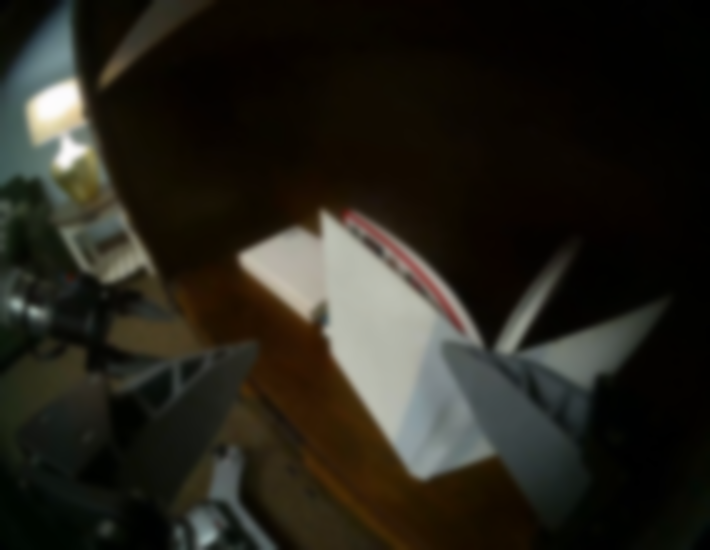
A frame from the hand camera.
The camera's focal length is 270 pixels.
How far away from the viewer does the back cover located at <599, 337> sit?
146 millimetres or so.
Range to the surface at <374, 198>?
431 millimetres, roughly.
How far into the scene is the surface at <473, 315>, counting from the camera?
Estimated at 410 millimetres.
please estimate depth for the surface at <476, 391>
Roughly 85 millimetres.
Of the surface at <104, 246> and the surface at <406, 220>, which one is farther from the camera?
The surface at <104, 246>, it's more distant.
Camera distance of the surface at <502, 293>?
Approximately 354 millimetres.
